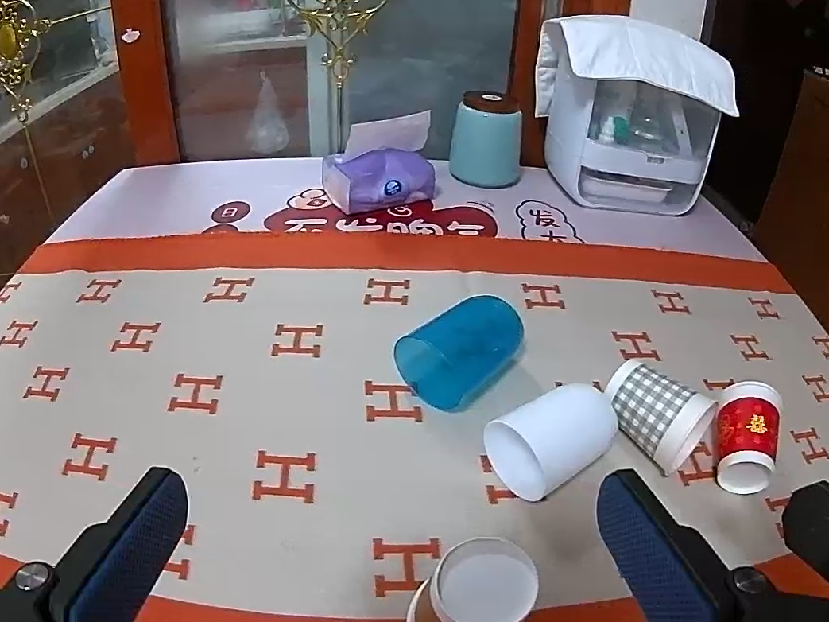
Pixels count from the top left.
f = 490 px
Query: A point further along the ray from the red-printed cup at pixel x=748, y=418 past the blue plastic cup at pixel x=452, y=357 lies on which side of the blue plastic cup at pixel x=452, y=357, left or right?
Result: left
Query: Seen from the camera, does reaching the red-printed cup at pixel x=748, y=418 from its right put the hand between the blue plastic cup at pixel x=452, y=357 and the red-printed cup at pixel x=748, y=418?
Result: no
